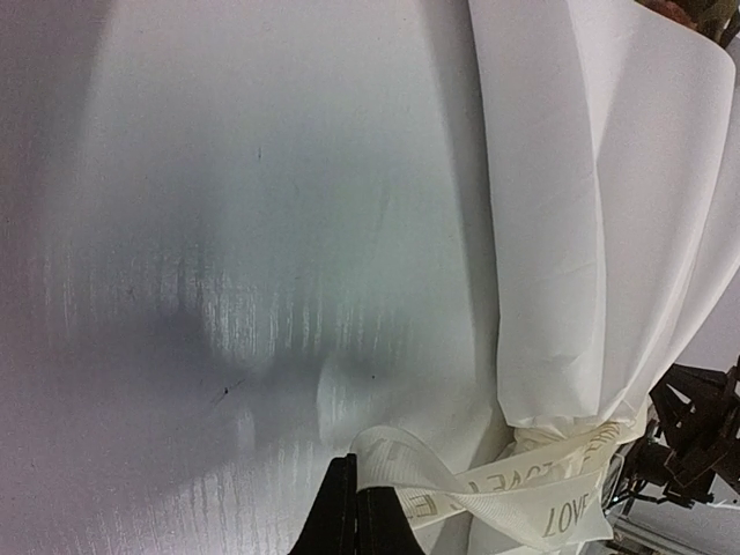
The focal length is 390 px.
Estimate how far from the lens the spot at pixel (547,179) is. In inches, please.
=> The spot at pixel (547,179) sits about 4.8 in away.
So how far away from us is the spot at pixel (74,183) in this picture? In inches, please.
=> I'd estimate 2.5 in.
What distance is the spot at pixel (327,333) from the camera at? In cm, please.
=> It's roughly 10.7 cm from the lens.
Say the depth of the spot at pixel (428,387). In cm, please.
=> Depth: 13.7 cm.
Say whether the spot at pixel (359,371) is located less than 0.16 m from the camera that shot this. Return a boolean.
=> True
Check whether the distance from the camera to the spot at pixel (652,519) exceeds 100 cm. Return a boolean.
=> False
